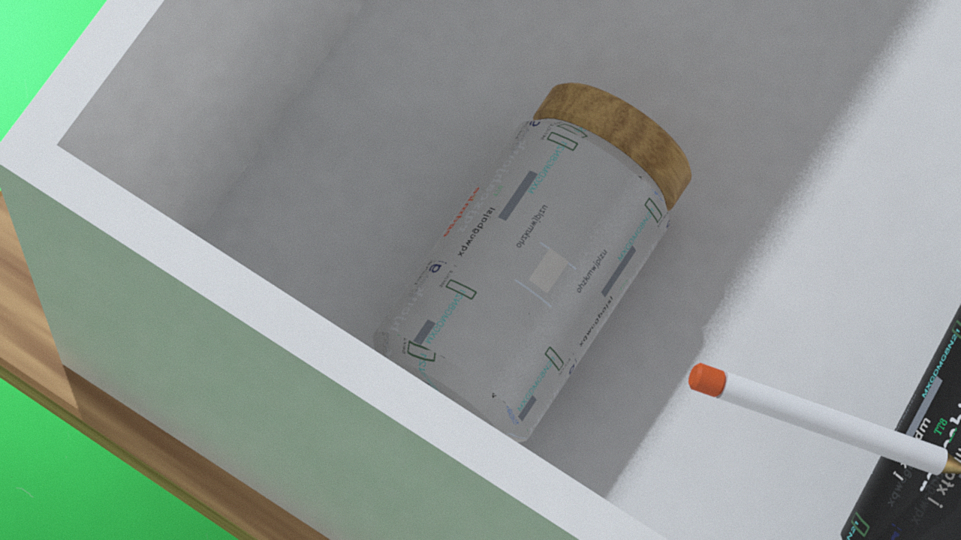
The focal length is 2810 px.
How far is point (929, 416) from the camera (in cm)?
81.9
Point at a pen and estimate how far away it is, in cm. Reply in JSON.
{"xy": [821, 420], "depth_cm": 79.0}
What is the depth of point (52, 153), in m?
0.744
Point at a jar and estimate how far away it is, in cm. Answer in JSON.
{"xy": [537, 257], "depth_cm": 90.7}
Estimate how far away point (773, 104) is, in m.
0.991
